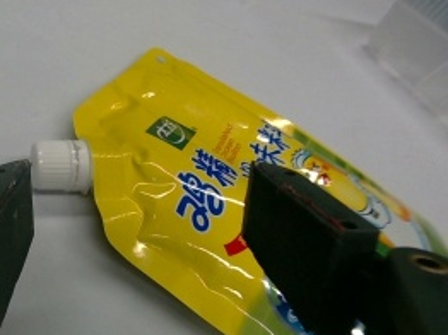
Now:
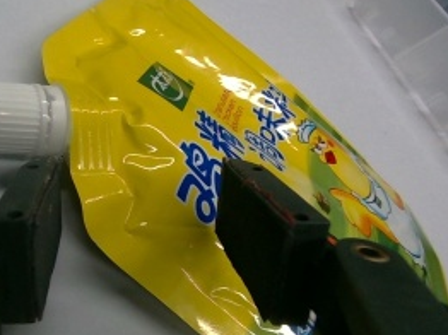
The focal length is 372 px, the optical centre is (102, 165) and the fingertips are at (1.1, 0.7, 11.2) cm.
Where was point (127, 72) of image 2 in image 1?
[138, 126]
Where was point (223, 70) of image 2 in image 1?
[222, 117]
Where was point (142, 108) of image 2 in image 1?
[148, 150]
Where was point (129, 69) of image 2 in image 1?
[140, 123]
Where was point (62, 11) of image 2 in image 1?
[89, 86]
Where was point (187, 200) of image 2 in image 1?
[184, 215]
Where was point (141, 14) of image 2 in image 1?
[151, 81]
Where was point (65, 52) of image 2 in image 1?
[91, 116]
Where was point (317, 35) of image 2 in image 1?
[327, 75]
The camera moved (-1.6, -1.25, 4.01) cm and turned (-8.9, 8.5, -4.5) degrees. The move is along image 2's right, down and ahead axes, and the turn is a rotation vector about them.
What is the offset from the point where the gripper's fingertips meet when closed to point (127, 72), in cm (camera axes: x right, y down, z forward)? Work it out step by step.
Match in image 1: (138, 126)
Lens distortion: small
Without the rotation = (138, 126) rotated by (8.9, -8.5, 4.5) degrees = (88, 67)
Shift in x = 88 - 127 = -39 px
Pixels from centre = 88 - 102 = -14 px
Depth = (focal length * move right - pixels from centre * move ahead) / shift = (372 * (-1.6) - (-14) * 4.01) / (-39) = (-595.2 - (-56.14)) / (-39) = -539.06 / (-39) = 13.8 cm
Right of the camera = (x - centre x) * depth / focal length = (127 - 102) * 13.8 / 372 = 0.9 cm
Down from the camera = (y - centre y) * depth / focal length = (72 - 165) * 13.8 / 372 = -3.5 cm
Offset = (right, down, depth) - fingertips = (0.9, -3.5, 13.8) - (1.1, 0.7, 11.2) = (-0.2, -4.2, 2.6) cm
Is that point where the fingertips would close? no
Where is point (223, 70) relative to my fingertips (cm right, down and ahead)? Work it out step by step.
Match in image 1: (222, 117)
Lens distortion: small
Without the rotation = (222, 117) rotated by (8.9, -8.5, 4.5) degrees = (172, 67)
Shift in x = 172 - 223 = -51 px
Pixels from centre = 172 - 102 = 70 px
Depth = (focal length * move right - pixels from centre * move ahead) / shift = (372 * (-1.6) - 70 * 4.01) / (-51) = (-595.2 - 280.7) / (-51) = -875.9 / (-51) = 17.2 cm
Right of the camera = (x - centre x) * depth / focal length = (223 - 102) * 17.2 / 372 = 5.6 cm
Down from the camera = (y - centre y) * depth / focal length = (70 - 165) * 17.2 / 372 = -4.4 cm
Offset = (right, down, depth) - fingertips = (5.6, -4.4, 17.2) - (1.1, 0.7, 11.2) = (4.5, -5.1, 6.0) cm
Is that point where the fingertips would close? no
